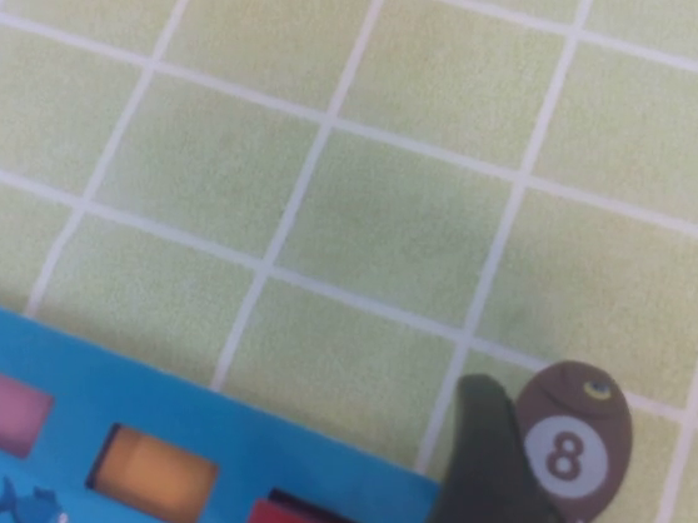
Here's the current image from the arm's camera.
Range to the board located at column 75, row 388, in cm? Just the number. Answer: 17.2
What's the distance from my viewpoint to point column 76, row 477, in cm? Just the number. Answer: 16.6
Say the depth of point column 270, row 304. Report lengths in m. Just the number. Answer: 0.178
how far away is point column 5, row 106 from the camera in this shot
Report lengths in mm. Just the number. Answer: 204
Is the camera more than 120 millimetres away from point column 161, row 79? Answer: Yes.
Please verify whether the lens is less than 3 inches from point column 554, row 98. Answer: No.
